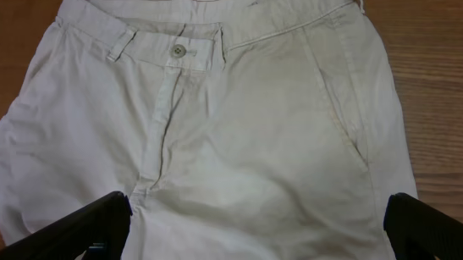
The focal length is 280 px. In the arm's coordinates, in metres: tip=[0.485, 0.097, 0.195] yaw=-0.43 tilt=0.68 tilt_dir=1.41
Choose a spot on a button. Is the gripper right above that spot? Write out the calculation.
Button: pixel (178, 49)
Spot straight below the gripper: (298, 182)
Error right in the picture: about -0.152 m
Error up in the picture: about 0.165 m
Picture right, in the arm's axes = (cos(yaw), sin(yaw)) = (cos(-0.43), sin(-0.43)) = (0.909, -0.417)
Picture up, in the arm's axes = (-sin(yaw), cos(yaw)) = (0.417, 0.909)
Move = error right * picture right + error up * picture up = -0.152 * (0.909, -0.417) + 0.165 * (0.417, 0.909) = (-0.069, 0.213) m
New position = tip + move = (0.485, 0.097) + (-0.069, 0.213) = (0.416, 0.310) m
Distance to move = sqrt((-0.069)^2 + 0.213^2) = 0.224 m
Lined up (within 0.02 m)? 0.224 >= 0.02, so no
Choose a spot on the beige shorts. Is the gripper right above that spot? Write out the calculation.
Beige shorts: pixel (210, 104)
Spot straight below the gripper: (298, 182)
Error right in the picture: about -0.103 m
Error up in the picture: about 0.088 m
Picture right, in the arm's axes = (cos(yaw), sin(yaw)) = (cos(-0.43), sin(-0.43)) = (0.909, -0.417)
Picture up, in the arm's axes = (-sin(yaw), cos(yaw)) = (0.417, 0.909)
Move = error right * picture right + error up * picture up = -0.103 * (0.909, -0.417) + 0.088 * (0.417, 0.909) = (-0.057, 0.123) m
New position = tip + move = (0.485, 0.097) + (-0.057, 0.123) = (0.428, 0.220) m
Distance to move = sqrt((-0.057)^2 + 0.123^2) = 0.136 m
Lined up (within 0.02 m)? 0.136 >= 0.02, so no
